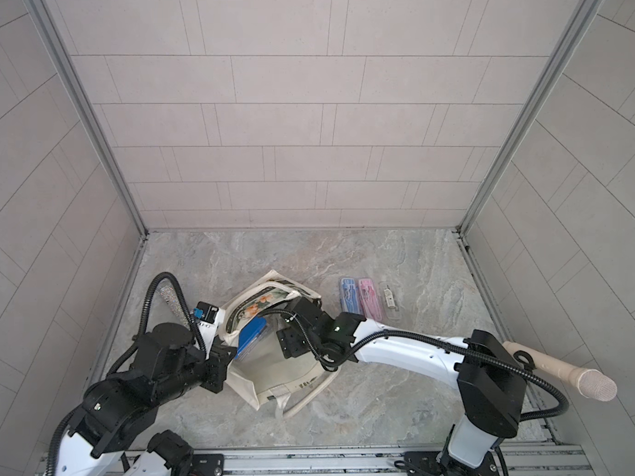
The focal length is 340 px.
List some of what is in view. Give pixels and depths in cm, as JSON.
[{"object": "clear compass set case", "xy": [390, 299], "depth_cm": 100.9}, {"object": "aluminium rail frame", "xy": [175, 474], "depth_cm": 63.4}]
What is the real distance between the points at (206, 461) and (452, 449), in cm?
50.7
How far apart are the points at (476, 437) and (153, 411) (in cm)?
50.7
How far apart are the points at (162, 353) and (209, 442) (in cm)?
43.4
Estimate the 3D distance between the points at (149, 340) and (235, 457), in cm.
45.8
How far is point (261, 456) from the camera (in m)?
0.762
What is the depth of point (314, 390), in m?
0.844
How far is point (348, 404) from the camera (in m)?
0.832
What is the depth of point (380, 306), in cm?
100.3
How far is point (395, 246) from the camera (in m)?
1.167
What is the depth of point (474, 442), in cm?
56.6
